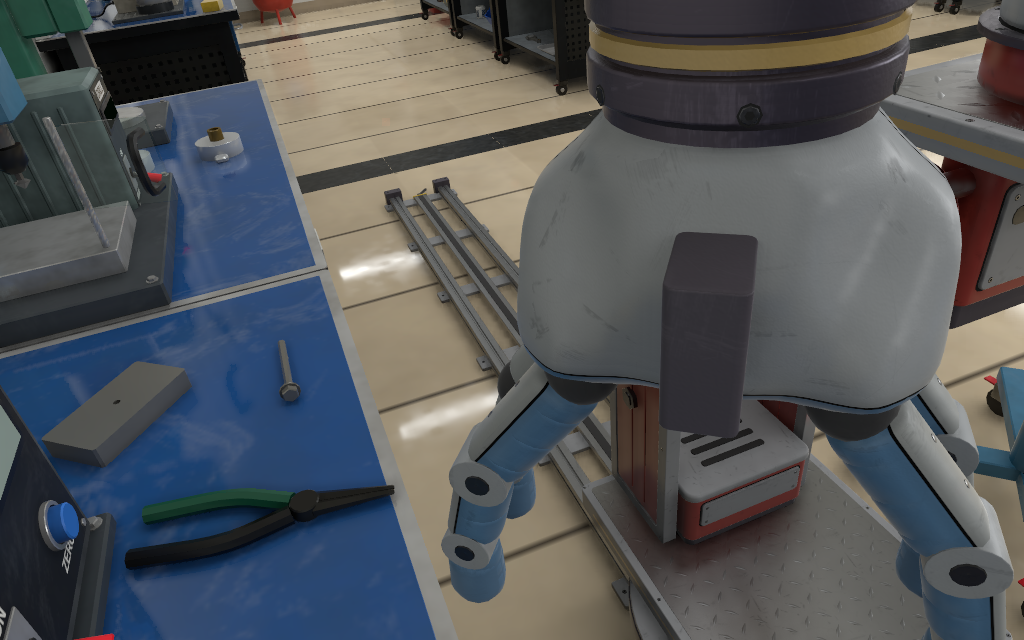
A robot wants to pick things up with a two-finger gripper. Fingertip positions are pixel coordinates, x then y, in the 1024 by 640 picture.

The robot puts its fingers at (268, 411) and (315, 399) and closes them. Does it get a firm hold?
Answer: No

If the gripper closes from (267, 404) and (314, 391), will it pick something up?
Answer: Yes

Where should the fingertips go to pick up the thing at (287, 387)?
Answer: [[257, 412], [324, 382]]

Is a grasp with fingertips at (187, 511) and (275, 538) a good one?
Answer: No

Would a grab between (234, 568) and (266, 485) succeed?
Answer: Yes

